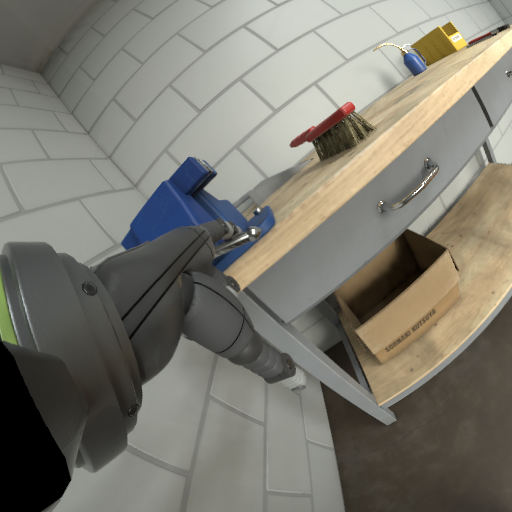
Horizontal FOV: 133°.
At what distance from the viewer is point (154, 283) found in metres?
0.061

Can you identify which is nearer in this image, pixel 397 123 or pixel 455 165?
pixel 397 123

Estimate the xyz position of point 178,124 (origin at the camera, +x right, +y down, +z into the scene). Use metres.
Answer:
(-0.333, -0.565, 0.787)

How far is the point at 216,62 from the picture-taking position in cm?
68.1

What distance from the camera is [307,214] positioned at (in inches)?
10.21

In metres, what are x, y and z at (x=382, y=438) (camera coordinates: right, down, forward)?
(0.491, 0.708, 0.541)

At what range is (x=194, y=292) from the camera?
7.4cm

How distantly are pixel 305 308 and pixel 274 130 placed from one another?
73.6 cm

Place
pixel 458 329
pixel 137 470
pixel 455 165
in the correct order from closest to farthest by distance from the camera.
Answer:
pixel 137 470
pixel 455 165
pixel 458 329

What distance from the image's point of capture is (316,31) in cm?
59.8

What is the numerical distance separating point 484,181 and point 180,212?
4.629 feet

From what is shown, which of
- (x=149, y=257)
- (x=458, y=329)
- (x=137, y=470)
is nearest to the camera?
(x=149, y=257)

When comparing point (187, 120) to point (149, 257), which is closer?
point (149, 257)

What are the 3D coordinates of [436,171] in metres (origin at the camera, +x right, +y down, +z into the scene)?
(0.275, -0.129, 0.238)

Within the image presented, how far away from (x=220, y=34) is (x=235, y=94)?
1.170ft

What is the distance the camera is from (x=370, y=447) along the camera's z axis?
54.3 cm

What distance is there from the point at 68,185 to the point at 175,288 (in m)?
0.785

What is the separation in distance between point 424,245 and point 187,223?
75.7cm

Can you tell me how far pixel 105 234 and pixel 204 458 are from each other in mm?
658

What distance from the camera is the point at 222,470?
1.054 feet

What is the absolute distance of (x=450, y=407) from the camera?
427mm

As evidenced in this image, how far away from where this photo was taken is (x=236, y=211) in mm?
358

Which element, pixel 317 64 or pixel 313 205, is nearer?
pixel 313 205
